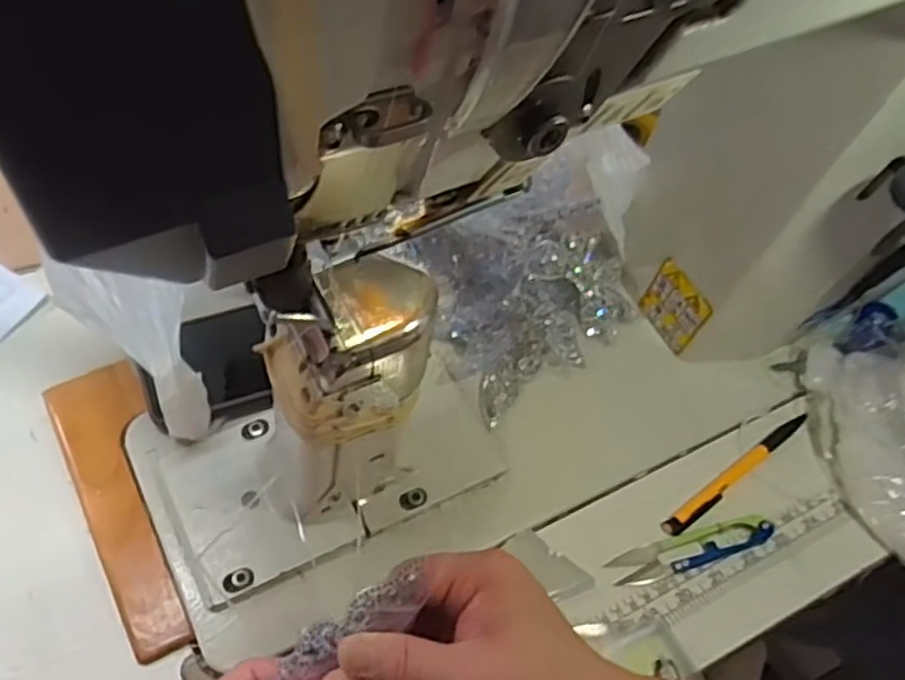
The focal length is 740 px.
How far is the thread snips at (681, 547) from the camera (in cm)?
45.8
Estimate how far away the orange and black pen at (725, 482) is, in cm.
48.7
